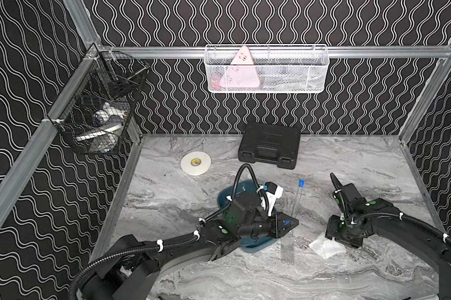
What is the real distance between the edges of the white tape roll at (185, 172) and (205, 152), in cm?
11.5
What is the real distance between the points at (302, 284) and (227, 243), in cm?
34.5
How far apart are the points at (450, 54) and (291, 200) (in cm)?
73.0
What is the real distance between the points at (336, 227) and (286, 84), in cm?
47.4
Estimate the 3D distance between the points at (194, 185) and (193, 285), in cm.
37.1
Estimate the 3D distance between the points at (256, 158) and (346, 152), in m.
0.389
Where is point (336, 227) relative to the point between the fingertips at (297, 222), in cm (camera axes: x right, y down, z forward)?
11.4, 1.6, 1.4
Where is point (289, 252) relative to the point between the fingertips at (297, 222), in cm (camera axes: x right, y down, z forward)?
-1.0, 11.8, 10.2
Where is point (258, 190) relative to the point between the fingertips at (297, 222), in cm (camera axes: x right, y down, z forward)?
-11.3, -9.7, -5.1
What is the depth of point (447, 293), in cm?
46.2
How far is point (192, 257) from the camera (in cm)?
56.4
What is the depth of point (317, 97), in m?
1.129
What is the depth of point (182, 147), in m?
1.192
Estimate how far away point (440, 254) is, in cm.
47.4
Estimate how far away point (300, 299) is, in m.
0.820
